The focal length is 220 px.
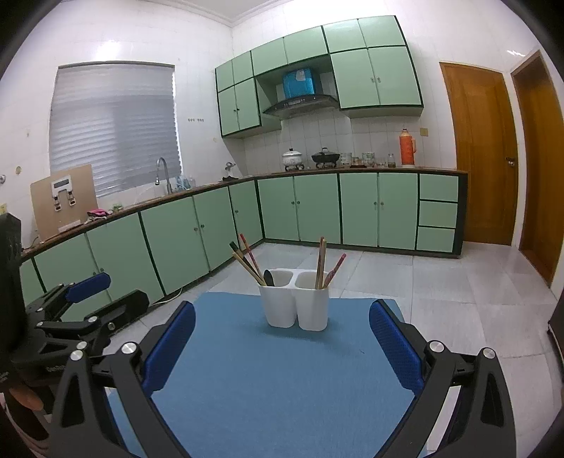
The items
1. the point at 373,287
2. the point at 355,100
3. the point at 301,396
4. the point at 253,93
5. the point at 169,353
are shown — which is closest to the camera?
the point at 169,353

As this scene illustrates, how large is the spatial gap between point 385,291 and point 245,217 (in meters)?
1.532

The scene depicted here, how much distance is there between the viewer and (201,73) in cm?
200.2

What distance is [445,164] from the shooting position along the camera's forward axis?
5.498ft

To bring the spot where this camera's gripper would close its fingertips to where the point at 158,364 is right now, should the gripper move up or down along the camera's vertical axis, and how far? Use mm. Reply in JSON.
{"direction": "down", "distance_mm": 17}

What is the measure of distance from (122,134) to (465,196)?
10.024ft

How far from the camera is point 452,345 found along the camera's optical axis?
2.443 ft

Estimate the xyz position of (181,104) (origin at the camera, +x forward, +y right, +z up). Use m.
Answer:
(1.900, -1.133, 1.524)

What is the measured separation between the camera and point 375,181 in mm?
1690

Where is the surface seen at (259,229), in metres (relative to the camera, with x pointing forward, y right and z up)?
(2.469, -0.257, 0.118)

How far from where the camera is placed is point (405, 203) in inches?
63.58

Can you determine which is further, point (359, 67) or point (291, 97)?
point (291, 97)

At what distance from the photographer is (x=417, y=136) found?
5.718 ft

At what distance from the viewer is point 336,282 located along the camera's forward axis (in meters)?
1.548

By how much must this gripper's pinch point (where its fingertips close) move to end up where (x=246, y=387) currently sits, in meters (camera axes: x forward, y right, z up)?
(0.194, -0.065, -0.231)

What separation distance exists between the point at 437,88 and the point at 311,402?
2.669 m

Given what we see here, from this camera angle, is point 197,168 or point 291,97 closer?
point 291,97

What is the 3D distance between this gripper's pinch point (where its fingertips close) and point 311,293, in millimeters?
294

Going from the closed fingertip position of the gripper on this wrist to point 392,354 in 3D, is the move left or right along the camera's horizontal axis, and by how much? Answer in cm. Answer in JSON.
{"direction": "right", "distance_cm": 5.3}

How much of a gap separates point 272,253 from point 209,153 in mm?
1424

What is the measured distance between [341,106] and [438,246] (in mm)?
1539

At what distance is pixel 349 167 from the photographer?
1845 mm

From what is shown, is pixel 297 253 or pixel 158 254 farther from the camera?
pixel 297 253

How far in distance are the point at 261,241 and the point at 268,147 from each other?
1263 millimetres

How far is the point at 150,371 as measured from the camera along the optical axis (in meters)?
0.063

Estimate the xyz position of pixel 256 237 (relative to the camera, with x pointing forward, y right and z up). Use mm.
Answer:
(2420, -292, 25)

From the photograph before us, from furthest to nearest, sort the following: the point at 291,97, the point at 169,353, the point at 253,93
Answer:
the point at 253,93
the point at 291,97
the point at 169,353
